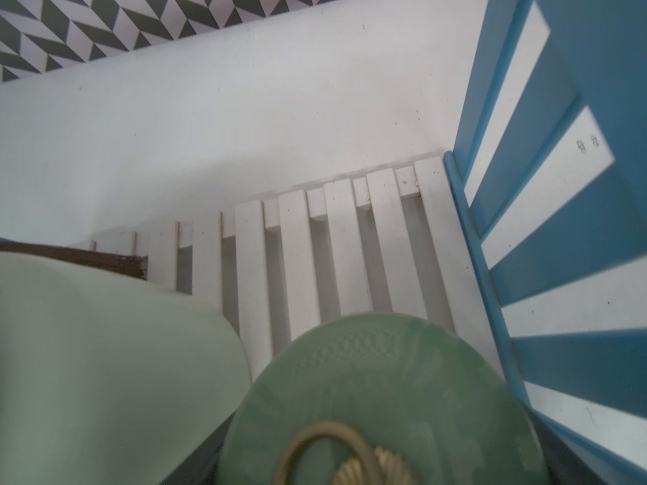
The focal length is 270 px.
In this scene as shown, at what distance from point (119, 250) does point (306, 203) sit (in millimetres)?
143

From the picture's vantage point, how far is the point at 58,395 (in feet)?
0.289

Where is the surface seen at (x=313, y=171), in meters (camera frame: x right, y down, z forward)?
(-0.006, -0.053, 0.221)

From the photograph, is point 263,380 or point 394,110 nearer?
point 263,380

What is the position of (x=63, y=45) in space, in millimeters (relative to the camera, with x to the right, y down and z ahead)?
(-251, -179, 307)

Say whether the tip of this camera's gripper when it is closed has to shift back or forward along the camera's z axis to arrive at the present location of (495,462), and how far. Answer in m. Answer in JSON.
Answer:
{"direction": "back", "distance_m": 0.039}

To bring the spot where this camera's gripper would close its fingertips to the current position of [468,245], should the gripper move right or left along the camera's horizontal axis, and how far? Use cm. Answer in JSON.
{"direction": "right", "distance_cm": 7.3}

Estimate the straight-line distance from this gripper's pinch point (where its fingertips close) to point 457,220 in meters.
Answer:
0.121

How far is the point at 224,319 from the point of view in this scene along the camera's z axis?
17.5 centimetres

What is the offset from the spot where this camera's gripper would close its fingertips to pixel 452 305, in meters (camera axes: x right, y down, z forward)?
(0.059, -0.019, 0.059)

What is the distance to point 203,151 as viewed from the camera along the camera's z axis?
0.825ft

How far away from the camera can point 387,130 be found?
0.219 meters

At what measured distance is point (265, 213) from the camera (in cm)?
20.5

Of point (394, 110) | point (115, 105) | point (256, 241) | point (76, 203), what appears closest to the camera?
point (256, 241)

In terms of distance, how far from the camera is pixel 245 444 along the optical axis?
63 mm

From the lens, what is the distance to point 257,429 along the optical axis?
0.211 feet

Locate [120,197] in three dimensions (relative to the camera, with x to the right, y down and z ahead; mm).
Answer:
(-168, -34, 253)

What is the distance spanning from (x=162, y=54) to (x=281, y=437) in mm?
364

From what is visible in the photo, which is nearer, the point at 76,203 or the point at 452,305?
the point at 452,305

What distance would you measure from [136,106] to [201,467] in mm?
320

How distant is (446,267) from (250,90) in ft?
0.748

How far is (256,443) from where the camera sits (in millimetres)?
62

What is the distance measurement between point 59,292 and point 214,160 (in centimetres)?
16.1

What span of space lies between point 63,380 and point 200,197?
164 millimetres

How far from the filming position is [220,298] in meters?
0.187

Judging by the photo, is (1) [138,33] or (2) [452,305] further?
(1) [138,33]

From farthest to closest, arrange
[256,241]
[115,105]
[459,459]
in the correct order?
1. [115,105]
2. [256,241]
3. [459,459]
